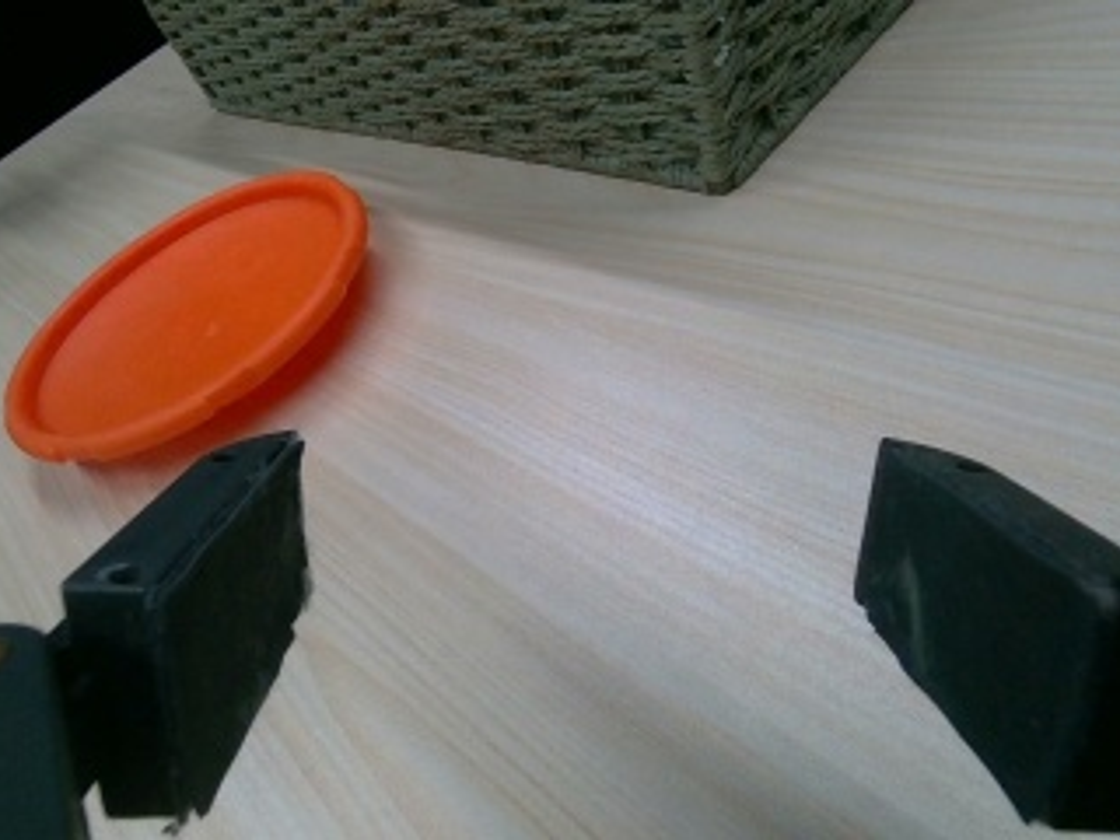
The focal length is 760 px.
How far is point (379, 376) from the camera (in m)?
0.241
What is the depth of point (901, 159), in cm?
21.4
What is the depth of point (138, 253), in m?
0.326
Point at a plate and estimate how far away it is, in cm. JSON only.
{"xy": [197, 306], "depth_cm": 29.7}
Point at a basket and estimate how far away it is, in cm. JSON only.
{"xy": [537, 78], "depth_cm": 25.7}
